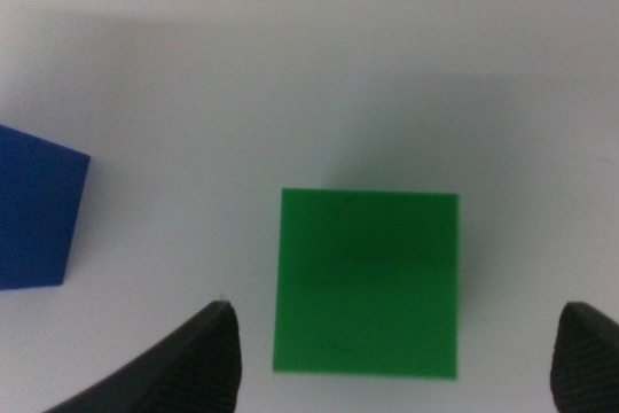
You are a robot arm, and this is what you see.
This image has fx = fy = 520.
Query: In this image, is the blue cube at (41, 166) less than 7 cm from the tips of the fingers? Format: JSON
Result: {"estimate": false}
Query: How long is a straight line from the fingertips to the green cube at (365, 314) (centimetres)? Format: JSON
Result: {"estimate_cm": 2.4}
